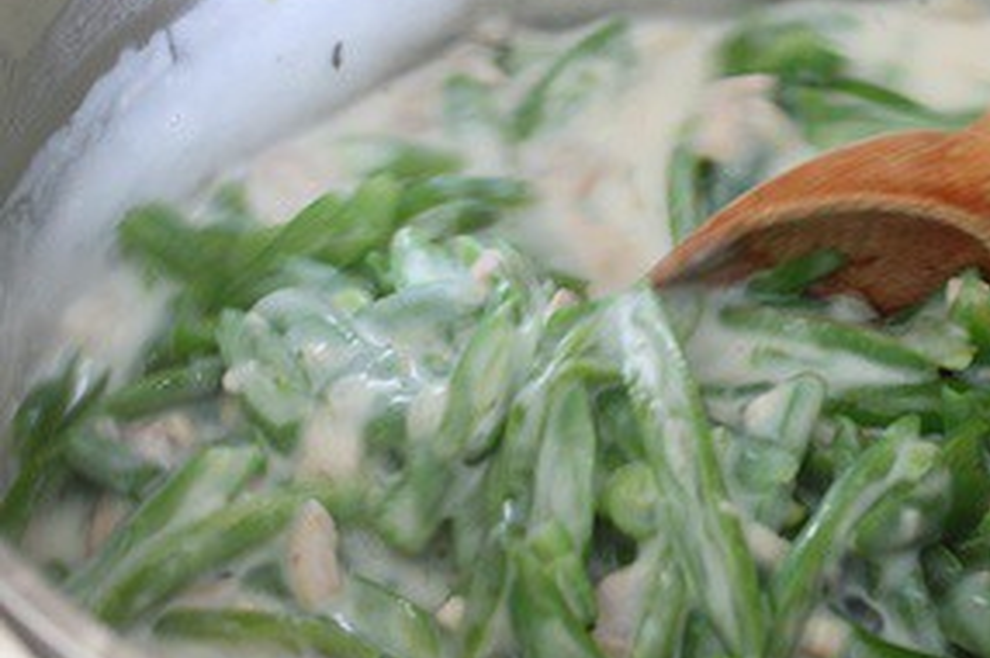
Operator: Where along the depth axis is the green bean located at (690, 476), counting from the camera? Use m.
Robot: roughly 0.549 m
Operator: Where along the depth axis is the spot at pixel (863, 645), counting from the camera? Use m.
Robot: roughly 0.532 m
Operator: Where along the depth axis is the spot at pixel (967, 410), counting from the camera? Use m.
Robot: roughly 0.566 m
